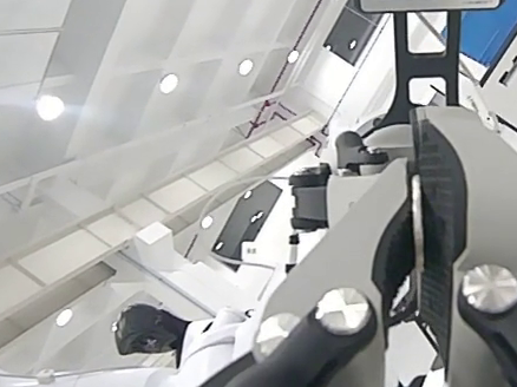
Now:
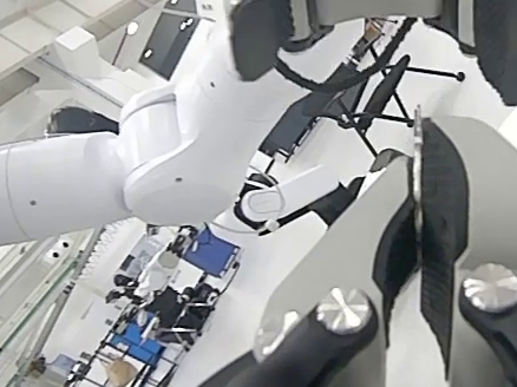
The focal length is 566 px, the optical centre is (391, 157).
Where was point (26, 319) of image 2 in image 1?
out of view
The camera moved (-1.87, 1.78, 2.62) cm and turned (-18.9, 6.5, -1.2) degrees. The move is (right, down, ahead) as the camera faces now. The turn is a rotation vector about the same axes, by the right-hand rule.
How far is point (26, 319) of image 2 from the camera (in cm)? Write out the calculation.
Match in image 1: out of view, so can't triangulate
Depth by eye ≈ 459.8 cm
